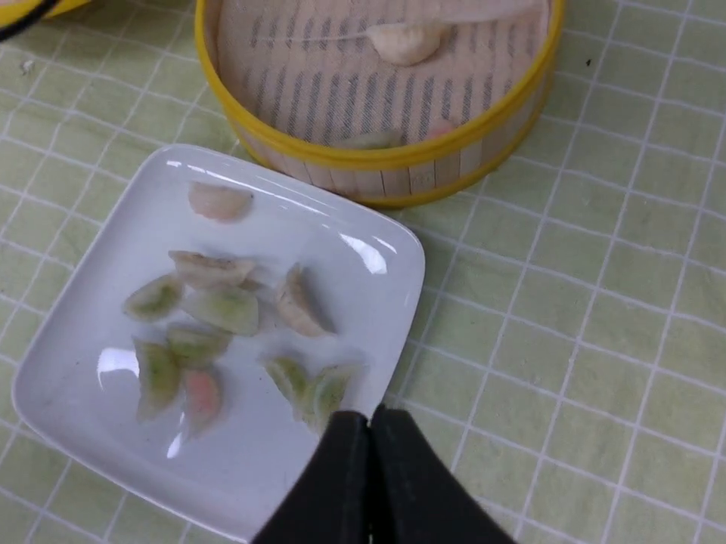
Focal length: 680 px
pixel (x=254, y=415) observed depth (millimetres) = 452
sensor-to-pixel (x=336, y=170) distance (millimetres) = 458
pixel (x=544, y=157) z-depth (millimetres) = 504
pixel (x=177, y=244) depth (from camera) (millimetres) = 503
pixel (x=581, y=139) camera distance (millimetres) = 506
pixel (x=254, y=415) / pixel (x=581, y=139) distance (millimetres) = 305
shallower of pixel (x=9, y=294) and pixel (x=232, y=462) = pixel (x=232, y=462)
